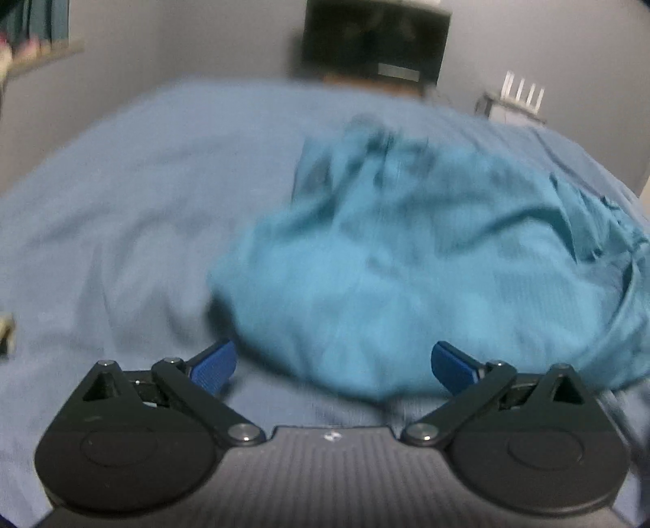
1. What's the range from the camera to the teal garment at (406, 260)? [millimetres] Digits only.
262
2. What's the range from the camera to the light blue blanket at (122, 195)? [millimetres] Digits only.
334
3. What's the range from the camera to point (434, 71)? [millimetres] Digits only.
1481
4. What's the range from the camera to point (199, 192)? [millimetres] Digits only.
349
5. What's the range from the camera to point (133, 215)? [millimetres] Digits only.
302
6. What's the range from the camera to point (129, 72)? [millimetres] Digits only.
1442
